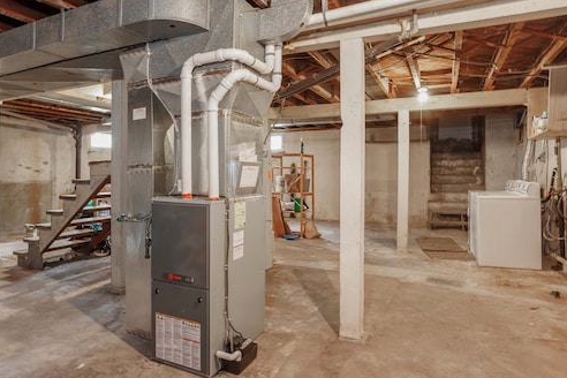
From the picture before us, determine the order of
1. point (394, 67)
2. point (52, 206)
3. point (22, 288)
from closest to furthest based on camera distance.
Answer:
point (22, 288) < point (394, 67) < point (52, 206)

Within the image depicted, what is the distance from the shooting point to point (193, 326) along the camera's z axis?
2.18m

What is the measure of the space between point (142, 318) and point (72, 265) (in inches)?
102

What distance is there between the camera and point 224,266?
2.26 metres

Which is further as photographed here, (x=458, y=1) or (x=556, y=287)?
(x=556, y=287)

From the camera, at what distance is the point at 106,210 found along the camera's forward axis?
539 cm

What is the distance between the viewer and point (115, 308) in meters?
3.24

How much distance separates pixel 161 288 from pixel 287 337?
1.03 meters

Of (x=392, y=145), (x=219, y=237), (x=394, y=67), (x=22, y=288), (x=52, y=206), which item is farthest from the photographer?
(x=392, y=145)

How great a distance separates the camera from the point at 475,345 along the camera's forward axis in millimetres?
2743

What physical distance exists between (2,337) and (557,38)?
17.2 feet

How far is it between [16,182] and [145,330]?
6200mm

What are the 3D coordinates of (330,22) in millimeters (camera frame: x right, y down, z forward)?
(304, -1110, 2465)

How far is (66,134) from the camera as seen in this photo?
25.4 feet

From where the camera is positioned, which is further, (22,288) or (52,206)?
(52,206)

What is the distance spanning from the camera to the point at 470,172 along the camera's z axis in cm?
852

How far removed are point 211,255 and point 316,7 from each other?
6.48 feet

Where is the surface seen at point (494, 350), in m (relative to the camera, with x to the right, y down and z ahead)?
(1.42, 1.10, 2.66)

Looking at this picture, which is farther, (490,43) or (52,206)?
(52,206)

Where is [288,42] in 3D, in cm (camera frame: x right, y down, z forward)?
(3, -115, 286)

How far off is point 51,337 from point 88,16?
2.31m

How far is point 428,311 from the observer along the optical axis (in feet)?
11.0

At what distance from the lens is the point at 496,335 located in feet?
9.51
